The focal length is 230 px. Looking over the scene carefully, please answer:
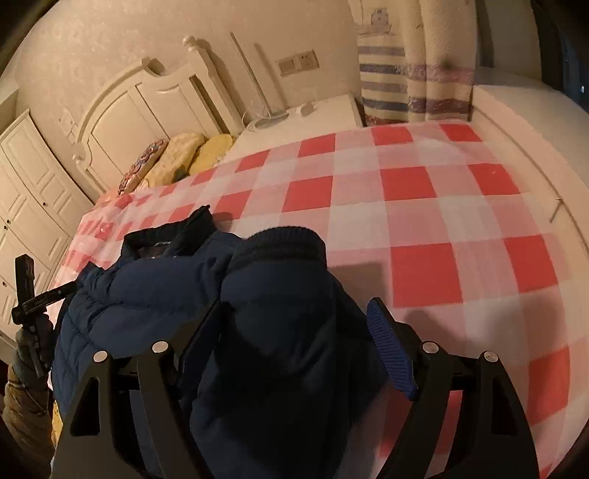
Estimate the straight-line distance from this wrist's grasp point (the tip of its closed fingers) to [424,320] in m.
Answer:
0.094

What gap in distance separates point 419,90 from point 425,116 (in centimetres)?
4.9

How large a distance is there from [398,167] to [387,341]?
22.2 cm

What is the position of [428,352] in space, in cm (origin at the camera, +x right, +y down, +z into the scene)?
(4.8, 3.9, 6.5)

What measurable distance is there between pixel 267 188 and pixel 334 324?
0.747 ft

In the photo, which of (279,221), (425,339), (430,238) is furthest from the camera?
(279,221)

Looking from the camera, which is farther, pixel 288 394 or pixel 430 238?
pixel 430 238

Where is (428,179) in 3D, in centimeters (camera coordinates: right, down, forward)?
(14.8, -7.3, 21.5)

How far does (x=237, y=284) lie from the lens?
0.128m

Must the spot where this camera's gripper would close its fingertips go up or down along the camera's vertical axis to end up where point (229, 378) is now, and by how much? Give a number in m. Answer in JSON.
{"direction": "down", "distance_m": 0.032}

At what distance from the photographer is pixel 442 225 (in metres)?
0.178

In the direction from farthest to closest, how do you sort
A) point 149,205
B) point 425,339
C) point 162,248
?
1. point 149,205
2. point 162,248
3. point 425,339

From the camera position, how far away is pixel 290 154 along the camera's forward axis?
1.110 ft

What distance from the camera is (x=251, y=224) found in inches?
10.57

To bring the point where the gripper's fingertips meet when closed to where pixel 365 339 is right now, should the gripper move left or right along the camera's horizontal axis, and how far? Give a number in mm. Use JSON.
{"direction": "right", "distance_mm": 45}

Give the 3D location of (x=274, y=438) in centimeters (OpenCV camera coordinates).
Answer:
(-1.0, 9.0, 7.7)

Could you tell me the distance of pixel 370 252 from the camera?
191 millimetres

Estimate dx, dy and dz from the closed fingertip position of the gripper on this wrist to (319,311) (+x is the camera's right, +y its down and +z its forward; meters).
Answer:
(0.012, -0.001, -0.011)

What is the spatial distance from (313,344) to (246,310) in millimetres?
40

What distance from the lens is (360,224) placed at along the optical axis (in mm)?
212

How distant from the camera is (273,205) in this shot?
0.902 ft

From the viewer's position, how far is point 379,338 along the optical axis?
0.095 metres

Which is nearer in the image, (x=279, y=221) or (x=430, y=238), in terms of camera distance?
(x=430, y=238)

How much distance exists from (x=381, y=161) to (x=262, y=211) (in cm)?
16.3

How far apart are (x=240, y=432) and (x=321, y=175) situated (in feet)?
0.901

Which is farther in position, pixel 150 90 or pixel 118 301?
pixel 150 90

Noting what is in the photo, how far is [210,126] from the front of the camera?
100.2 cm
